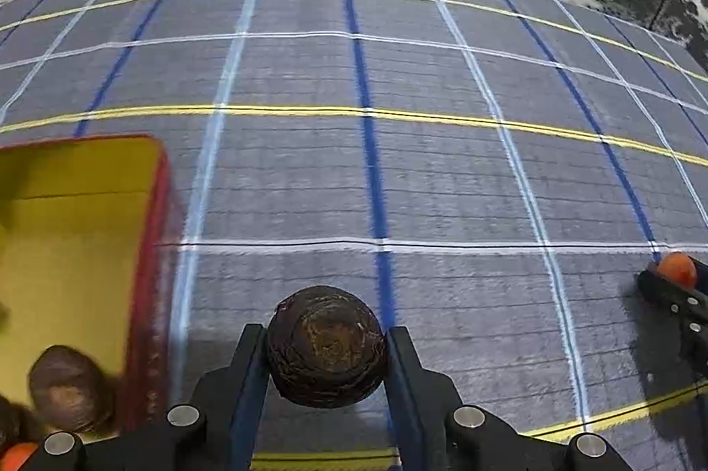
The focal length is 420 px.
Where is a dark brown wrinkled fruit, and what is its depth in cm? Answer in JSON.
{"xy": [327, 346], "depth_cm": 10.3}
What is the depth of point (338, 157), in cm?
25.7
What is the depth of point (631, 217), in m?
0.247
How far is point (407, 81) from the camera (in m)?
0.310
